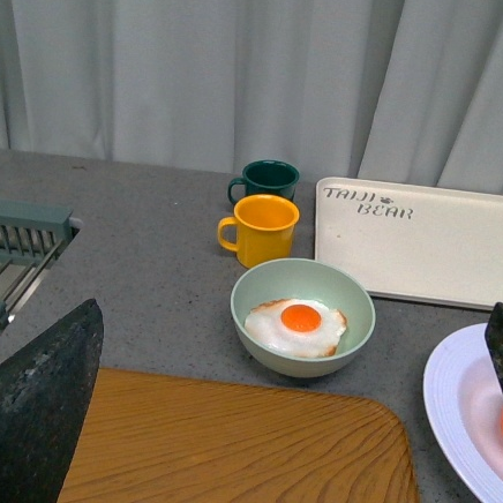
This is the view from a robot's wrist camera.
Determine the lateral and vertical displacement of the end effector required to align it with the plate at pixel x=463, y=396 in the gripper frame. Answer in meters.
0.175 meters right / 0.251 meters down.
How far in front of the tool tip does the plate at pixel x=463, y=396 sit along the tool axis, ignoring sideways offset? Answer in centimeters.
19.1 centimeters.
